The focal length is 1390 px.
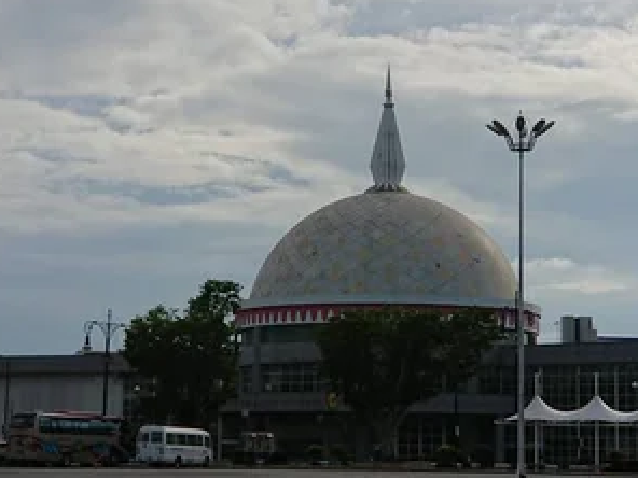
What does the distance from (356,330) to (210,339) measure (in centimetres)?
849

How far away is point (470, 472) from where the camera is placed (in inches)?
2488

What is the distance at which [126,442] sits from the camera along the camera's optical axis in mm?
73311

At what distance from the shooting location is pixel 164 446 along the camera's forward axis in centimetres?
7029

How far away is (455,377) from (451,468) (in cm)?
813

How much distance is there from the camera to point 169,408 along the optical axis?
80260 mm

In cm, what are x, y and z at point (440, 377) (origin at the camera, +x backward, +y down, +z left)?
(-7924, 794, -696)

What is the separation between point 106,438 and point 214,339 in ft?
45.2

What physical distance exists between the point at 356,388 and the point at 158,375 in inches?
449

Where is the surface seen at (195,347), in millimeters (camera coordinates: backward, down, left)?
(-79060, 6168, 7007)

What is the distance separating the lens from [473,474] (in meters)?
57.9

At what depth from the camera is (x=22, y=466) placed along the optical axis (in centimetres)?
6190

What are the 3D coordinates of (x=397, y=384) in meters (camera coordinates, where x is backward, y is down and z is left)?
(-77.82, 8.15, -4.41)

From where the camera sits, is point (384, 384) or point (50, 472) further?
point (384, 384)

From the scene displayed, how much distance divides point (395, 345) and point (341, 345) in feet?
9.89

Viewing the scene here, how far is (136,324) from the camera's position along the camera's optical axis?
7998cm

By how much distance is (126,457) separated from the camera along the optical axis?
69166mm

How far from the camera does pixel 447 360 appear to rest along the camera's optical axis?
3075 inches

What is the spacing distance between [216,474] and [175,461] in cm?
2152

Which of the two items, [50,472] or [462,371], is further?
[462,371]
